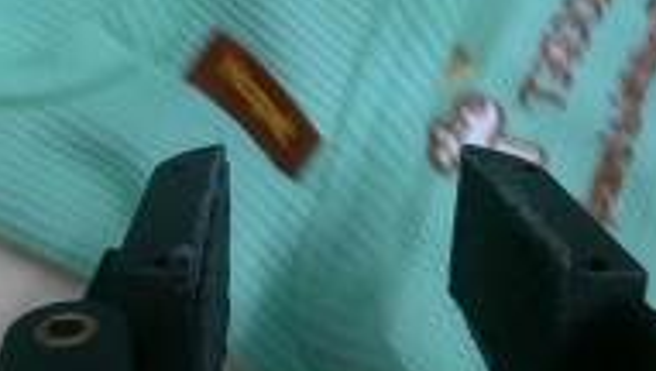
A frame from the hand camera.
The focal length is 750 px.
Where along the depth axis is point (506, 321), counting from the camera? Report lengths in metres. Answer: About 0.086 m.
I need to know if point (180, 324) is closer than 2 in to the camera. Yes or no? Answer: No.
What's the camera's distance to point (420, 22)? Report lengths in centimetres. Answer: About 14.5 cm.
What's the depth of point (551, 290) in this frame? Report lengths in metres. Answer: About 0.077 m.
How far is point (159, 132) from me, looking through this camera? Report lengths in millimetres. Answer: About 129 mm.
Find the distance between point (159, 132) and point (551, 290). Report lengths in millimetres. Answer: About 76 mm.
